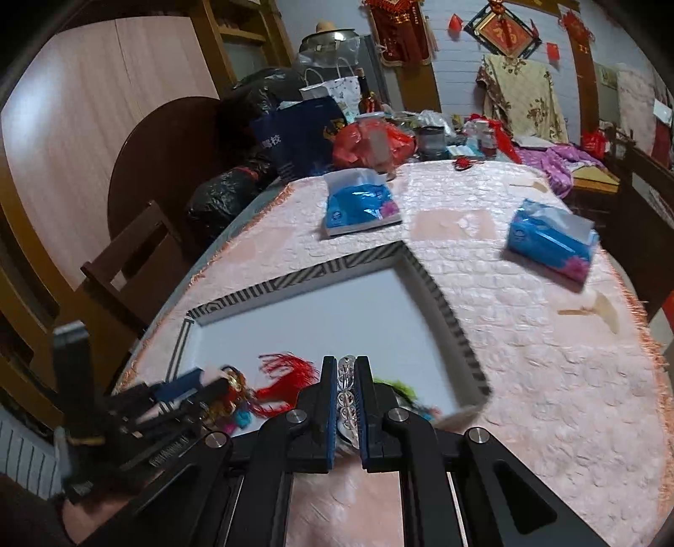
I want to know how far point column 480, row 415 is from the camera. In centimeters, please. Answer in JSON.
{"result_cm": 19}
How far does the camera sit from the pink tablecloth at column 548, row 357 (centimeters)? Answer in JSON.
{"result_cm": 19}
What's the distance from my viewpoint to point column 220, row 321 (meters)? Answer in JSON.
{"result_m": 0.36}
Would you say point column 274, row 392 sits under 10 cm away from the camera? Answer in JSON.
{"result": false}
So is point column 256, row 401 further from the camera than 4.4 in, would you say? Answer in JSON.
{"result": true}
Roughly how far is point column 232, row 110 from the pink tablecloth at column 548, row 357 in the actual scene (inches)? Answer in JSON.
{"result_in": 59}
